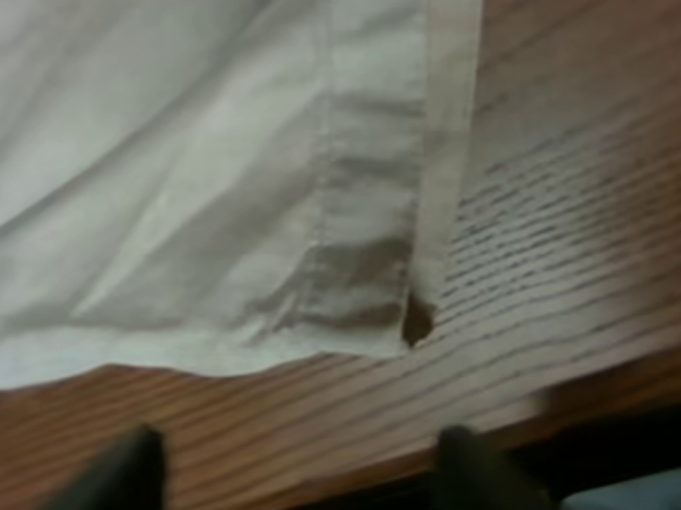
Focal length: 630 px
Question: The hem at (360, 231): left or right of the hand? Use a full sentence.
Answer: With respect to the fingers, the hem at (360, 231) is located on the right.

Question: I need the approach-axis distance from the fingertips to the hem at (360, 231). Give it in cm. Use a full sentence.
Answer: In the gripper's forward direction, the gap from the tips to the hem at (360, 231) measures 8.3 cm.

